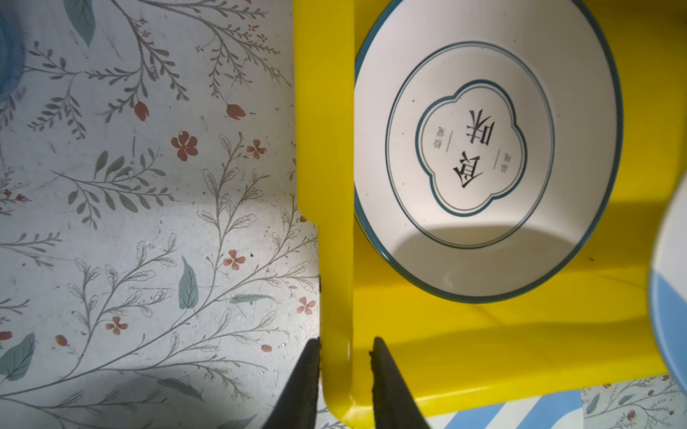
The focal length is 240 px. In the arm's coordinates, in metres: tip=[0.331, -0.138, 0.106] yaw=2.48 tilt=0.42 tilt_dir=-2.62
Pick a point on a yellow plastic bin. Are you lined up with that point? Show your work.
Yellow plastic bin: pixel (566, 337)
Spot straight below the gripper: (341, 354)
Error right in the picture ≈ 0.127 m
Error up in the picture ≈ -0.015 m (measured parallel to the ground, though from here the point appears above the landing spot)
Picture right, in the arm's axes = (cos(yaw), sin(yaw)) = (cos(2.48), sin(2.48)) = (-0.789, 0.614)
Picture up, in the arm's axes = (-sin(yaw), cos(yaw)) = (-0.614, -0.789)
Move = error right · picture right + error up · picture up = 0.127 · (-0.789, 0.614) + (-0.015) · (-0.614, -0.789) = (-0.091, 0.090) m
Goal = tip + move = (0.331, -0.138) + (-0.091, 0.090) = (0.240, -0.048) m
Length of the move = √((-0.091)² + 0.090²) = 0.128 m
Lined up (within 0.02 m)? 0.128 ≥ 0.02, so no
